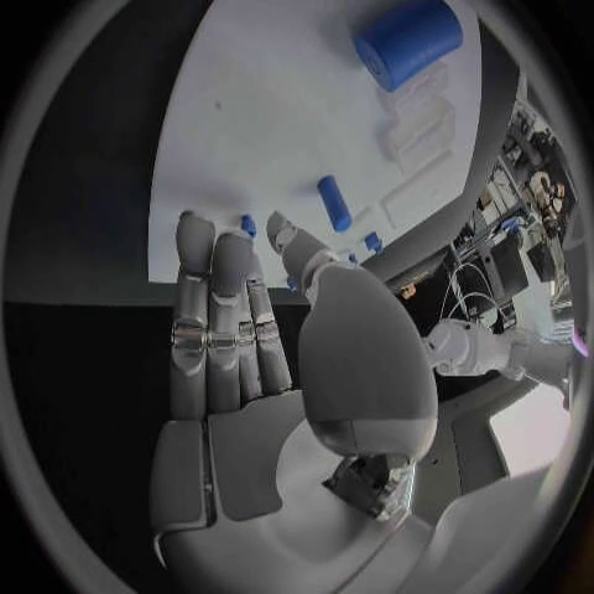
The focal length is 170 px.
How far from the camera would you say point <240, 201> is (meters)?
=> 0.129
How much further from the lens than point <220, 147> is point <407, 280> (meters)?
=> 1.209
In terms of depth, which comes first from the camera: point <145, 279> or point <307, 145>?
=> point <307, 145>
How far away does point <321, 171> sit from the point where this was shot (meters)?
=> 0.127
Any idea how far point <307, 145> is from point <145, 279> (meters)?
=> 0.223
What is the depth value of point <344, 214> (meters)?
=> 0.112
